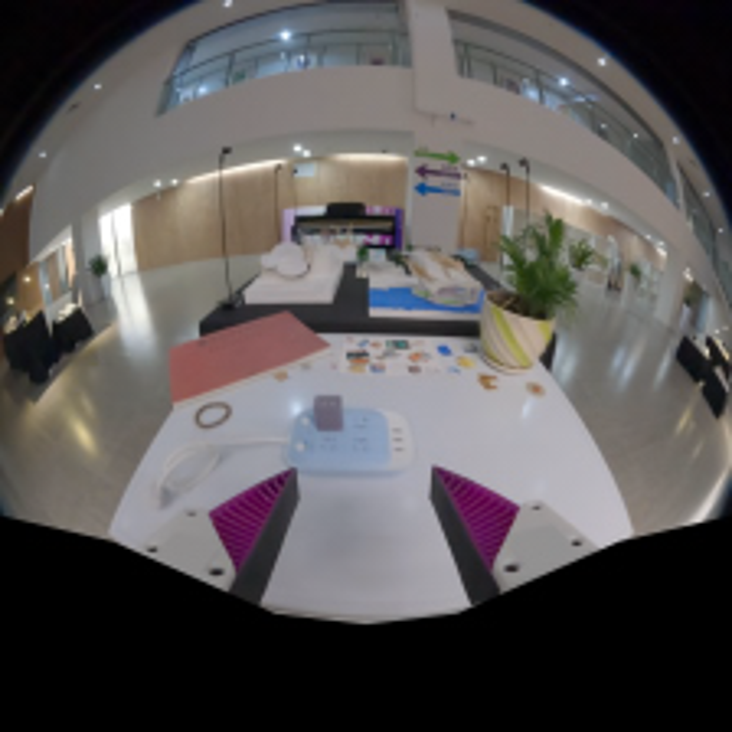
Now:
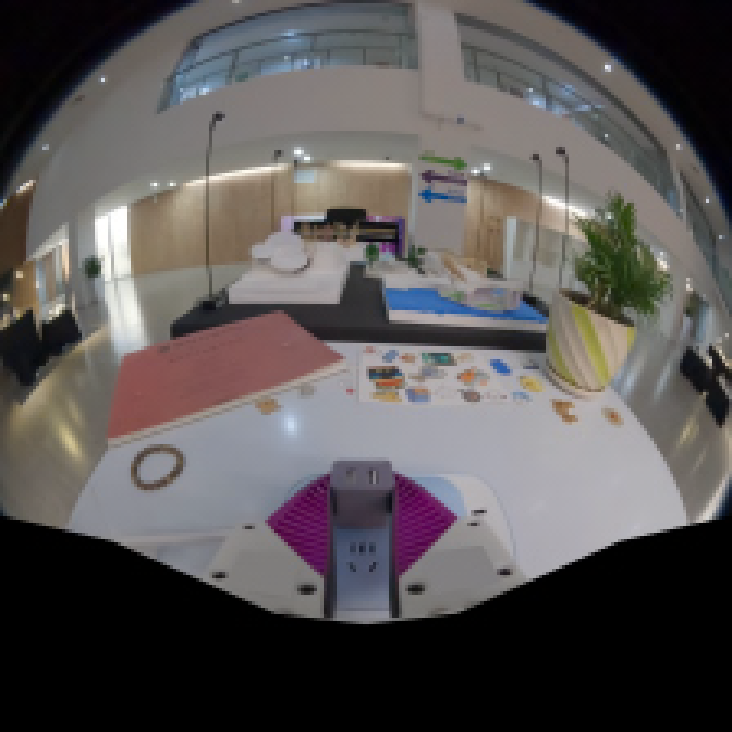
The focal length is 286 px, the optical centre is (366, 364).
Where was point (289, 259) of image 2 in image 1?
[292, 266]
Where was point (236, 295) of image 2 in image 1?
[250, 297]
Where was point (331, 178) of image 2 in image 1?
[331, 171]
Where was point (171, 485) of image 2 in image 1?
[224, 423]
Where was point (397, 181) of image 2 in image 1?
[394, 172]
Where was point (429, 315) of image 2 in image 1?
[400, 310]
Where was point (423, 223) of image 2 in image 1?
[418, 216]
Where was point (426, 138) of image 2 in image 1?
[420, 135]
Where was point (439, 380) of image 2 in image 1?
[394, 359]
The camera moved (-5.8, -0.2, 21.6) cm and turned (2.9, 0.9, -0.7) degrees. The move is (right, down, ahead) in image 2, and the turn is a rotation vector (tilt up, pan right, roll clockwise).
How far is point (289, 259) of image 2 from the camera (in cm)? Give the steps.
Same point in image 1: (292, 266)
Lens distortion: too large to triangulate
Estimated depth ≈ 80.2 cm
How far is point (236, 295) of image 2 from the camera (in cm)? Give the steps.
Same point in image 1: (250, 297)
Lens distortion: too large to triangulate
Estimated depth ≈ 76.7 cm
